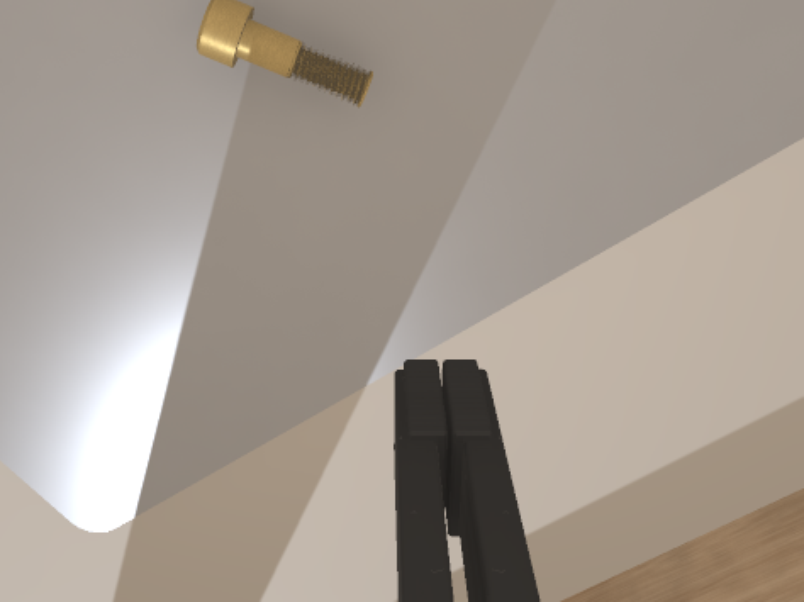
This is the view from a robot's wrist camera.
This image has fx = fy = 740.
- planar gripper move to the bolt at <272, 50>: Left: 2 inches, up: 1 inch
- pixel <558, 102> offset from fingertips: Right: 3 inches, up: 0 inches, forward: 8 inches
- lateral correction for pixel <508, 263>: Right: 2 inches
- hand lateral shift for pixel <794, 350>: Right: 8 inches
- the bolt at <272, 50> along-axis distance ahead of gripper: 7 inches
